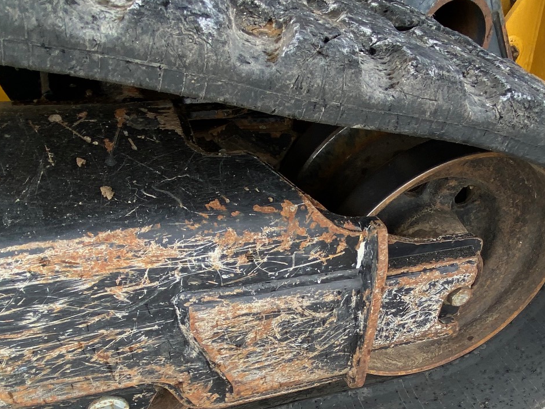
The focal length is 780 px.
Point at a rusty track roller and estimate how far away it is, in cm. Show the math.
Pixel: (440, 211)
Edges: (334, 132), (531, 297)
Size in pixels = √((531 - 334)² + (297 - 132)²) = 257 px
True size ≈ 40.0 cm
Distance from the camera = focal length × true size / size in pixels = 780 × 40.0 / 257 = 121.4 cm
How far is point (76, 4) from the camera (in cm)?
64.0
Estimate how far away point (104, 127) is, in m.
0.94
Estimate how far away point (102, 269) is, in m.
0.85
